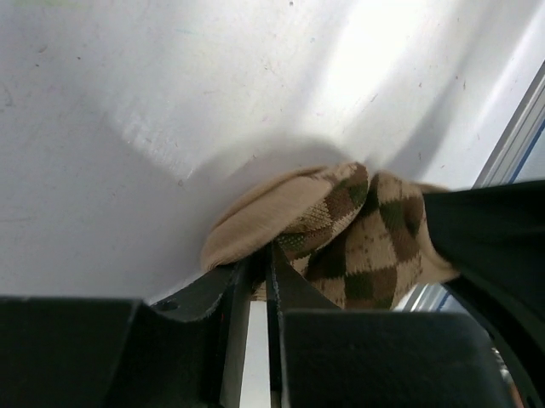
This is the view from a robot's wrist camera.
> How far to the left or right of where the gripper is pointing is the brown argyle knitted sock?
Maybe 0.035 m right.
> Along the approach axis, how far is the brown argyle knitted sock ahead of the jaws?
About 0.006 m along the axis.
